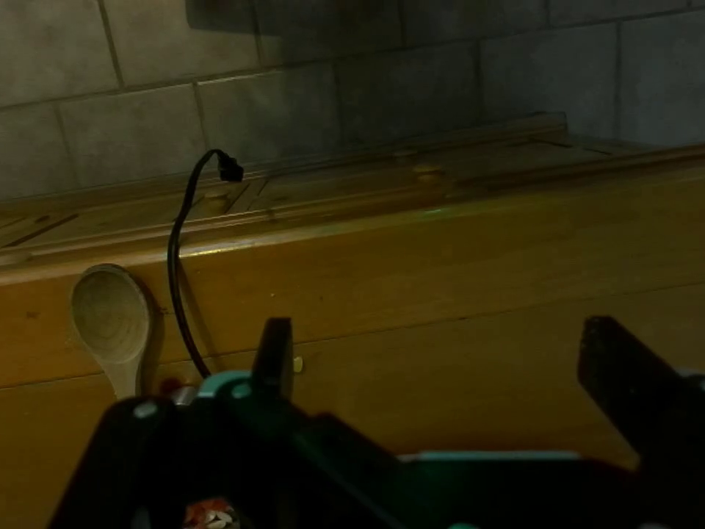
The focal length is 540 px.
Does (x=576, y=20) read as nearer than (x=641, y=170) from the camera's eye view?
No

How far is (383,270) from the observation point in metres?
0.393

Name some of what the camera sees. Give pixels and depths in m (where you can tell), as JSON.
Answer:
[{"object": "black power cord", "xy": [172, 272]}, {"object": "worktop", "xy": [452, 272], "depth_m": 0.397}, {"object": "wooden spoon", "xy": [111, 317], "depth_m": 0.386}]

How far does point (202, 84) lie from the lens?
725 mm

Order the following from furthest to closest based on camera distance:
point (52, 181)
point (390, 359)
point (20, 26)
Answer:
point (52, 181) → point (20, 26) → point (390, 359)

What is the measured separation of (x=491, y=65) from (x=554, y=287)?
44.4 cm

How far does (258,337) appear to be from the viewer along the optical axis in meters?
0.403

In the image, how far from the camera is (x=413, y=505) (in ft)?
0.244

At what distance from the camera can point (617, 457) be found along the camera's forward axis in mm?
454

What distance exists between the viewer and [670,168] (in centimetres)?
40.3

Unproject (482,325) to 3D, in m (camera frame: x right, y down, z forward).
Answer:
(0.098, 0.047, 0.411)

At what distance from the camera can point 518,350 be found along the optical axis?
0.419 m

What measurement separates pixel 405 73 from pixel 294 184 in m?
0.290

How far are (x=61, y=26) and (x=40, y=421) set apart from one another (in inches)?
20.92

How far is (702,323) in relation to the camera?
0.421 meters

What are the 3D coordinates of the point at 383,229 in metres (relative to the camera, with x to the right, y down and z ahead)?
(0.022, -0.025, 0.384)

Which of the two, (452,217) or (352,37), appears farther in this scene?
(352,37)

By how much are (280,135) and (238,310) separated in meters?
0.416
